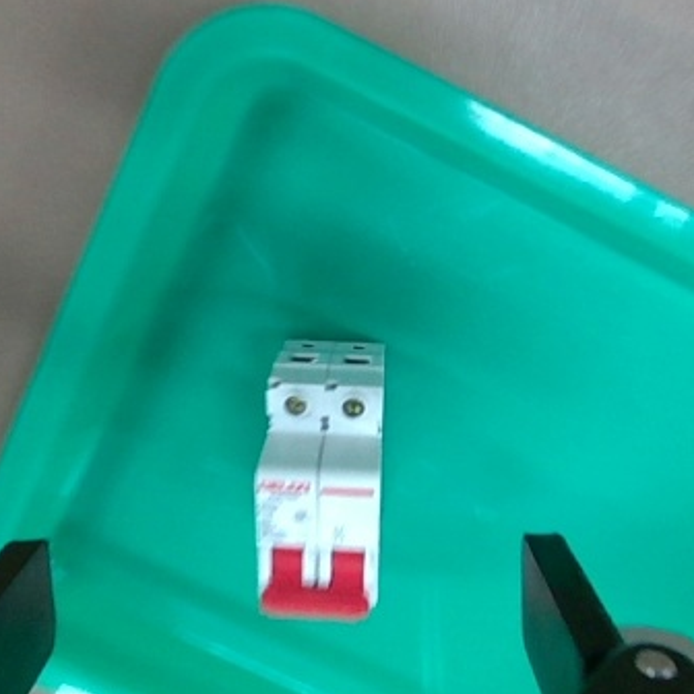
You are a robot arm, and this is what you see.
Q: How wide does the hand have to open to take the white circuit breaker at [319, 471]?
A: 1.4 inches
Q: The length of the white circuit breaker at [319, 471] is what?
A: 3.5 inches
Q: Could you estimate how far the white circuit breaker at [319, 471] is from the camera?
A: 8.9 inches
